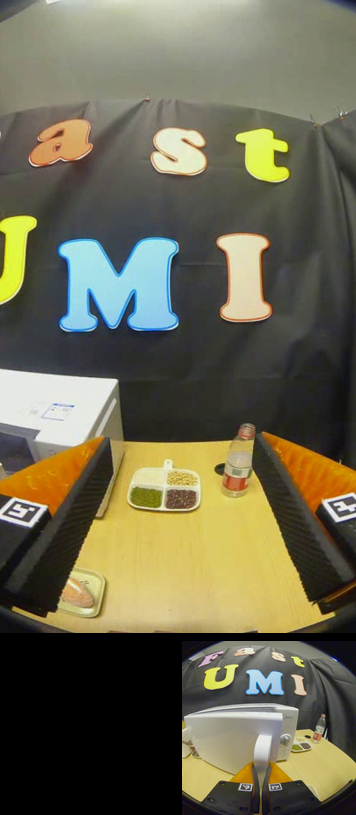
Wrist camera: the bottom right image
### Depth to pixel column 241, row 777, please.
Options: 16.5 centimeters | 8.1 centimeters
8.1 centimeters

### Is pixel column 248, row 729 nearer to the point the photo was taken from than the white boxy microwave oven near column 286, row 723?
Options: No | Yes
Yes

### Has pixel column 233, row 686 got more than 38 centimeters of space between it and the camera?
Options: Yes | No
Yes

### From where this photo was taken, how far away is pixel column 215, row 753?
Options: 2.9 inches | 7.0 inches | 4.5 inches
7.0 inches

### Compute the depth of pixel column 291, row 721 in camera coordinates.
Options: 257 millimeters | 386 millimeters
257 millimeters

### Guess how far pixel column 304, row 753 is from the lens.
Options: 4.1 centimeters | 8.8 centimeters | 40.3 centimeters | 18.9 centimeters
40.3 centimeters

